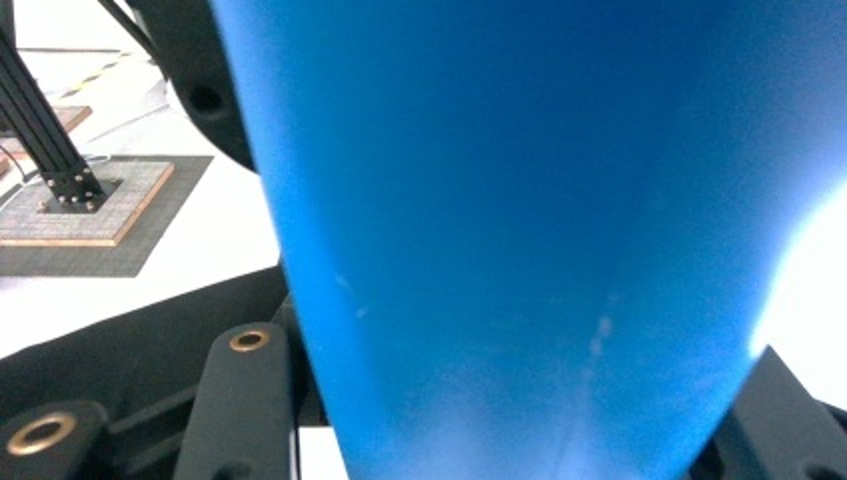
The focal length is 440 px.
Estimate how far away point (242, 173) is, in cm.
149.4
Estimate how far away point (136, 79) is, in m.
2.107
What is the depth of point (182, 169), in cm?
152.5
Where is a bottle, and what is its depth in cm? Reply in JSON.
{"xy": [520, 219], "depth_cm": 4.1}
